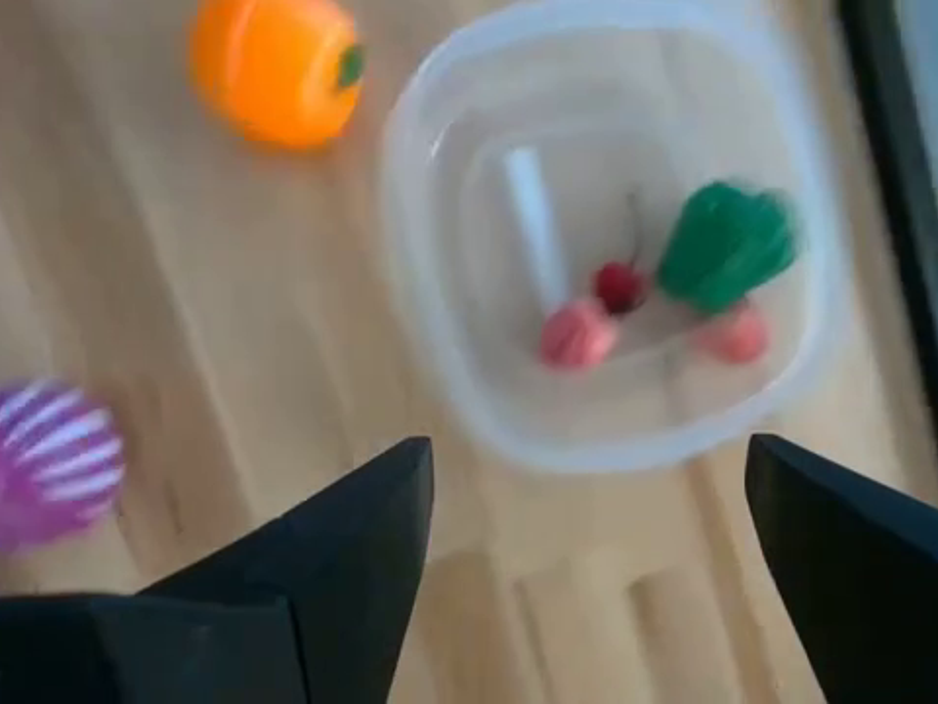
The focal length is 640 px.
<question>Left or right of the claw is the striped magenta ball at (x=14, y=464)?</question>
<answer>left</answer>
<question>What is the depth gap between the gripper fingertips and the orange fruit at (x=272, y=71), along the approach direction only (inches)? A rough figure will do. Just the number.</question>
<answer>5</answer>
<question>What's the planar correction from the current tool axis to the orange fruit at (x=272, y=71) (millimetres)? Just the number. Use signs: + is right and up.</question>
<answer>-97, 70</answer>
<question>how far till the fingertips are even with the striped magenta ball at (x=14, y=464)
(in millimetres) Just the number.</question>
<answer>69</answer>
